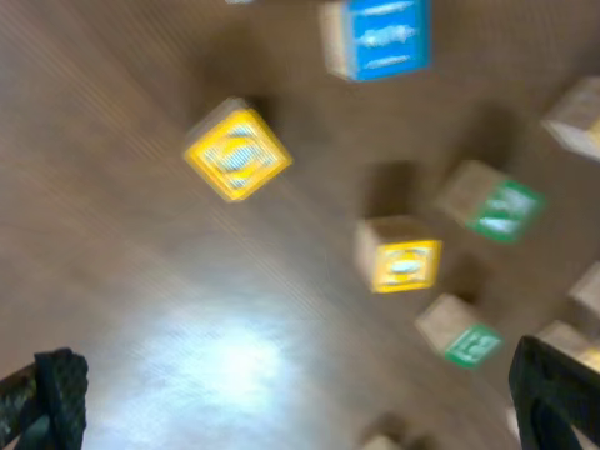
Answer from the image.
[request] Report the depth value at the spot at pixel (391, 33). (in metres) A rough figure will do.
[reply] Maybe 0.16 metres.
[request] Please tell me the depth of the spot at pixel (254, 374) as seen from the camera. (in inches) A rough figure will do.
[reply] I'd estimate 11 inches.
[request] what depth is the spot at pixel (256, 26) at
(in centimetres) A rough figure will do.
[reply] Depth: 18 centimetres.
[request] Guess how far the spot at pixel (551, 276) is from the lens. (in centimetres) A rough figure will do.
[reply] It's 29 centimetres away.
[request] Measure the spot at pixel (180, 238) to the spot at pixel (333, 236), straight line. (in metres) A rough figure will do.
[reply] 0.08 metres or so.
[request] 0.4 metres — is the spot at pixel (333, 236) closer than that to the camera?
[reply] yes
